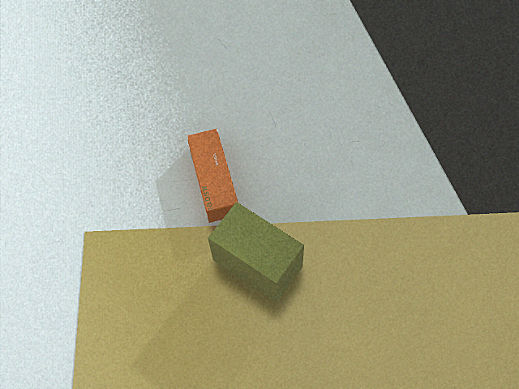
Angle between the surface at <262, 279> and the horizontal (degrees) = 90
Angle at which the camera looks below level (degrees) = 63
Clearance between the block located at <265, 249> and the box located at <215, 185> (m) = 0.01
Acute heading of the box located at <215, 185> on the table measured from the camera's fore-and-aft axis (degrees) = 12
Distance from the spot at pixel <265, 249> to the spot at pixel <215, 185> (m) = 0.09
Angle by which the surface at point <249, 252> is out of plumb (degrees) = 90
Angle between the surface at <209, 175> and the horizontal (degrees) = 0
